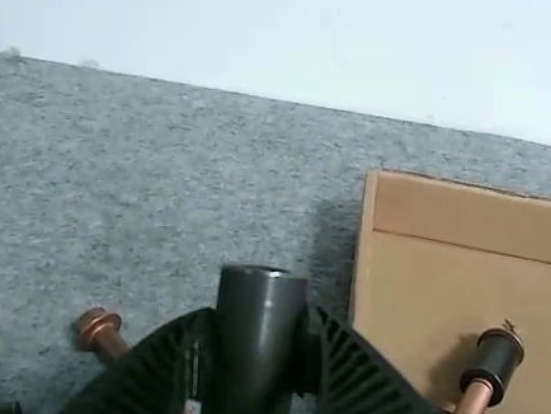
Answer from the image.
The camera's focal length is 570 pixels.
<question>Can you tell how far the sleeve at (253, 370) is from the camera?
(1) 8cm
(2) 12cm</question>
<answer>(2)</answer>
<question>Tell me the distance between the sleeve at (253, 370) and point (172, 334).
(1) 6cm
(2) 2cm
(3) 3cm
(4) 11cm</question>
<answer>(2)</answer>
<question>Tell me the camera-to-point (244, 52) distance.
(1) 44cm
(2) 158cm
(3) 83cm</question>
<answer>(1)</answer>
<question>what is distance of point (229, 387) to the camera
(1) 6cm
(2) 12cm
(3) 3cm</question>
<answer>(2)</answer>
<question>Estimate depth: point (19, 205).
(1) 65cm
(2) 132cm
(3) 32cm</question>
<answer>(3)</answer>
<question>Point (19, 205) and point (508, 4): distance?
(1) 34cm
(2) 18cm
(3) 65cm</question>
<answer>(1)</answer>
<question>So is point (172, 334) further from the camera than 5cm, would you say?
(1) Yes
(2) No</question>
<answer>(1)</answer>
